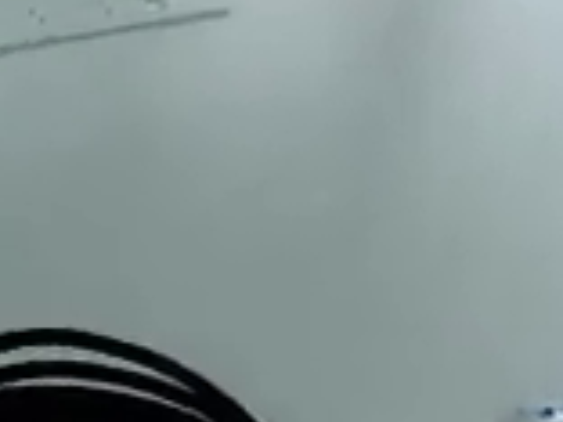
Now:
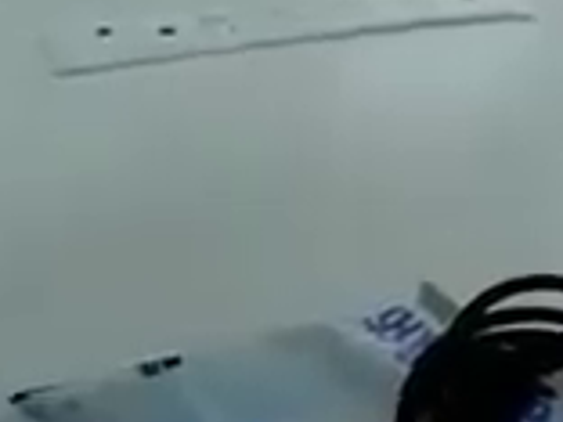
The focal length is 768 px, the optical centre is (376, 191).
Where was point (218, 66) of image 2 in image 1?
out of view
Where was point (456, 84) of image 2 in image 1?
[101, 98]
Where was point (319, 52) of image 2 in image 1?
out of view
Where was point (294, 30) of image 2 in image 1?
out of view
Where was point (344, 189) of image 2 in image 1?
out of view
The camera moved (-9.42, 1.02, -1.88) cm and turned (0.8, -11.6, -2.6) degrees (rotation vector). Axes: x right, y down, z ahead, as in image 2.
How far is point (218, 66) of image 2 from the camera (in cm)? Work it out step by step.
Match in image 1: out of view, so can't triangulate
Estimated depth ≈ 36.4 cm
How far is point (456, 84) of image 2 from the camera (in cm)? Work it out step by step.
Match in image 1: (101, 98)
Lens distortion: too large to triangulate
Estimated depth ≈ 37.4 cm
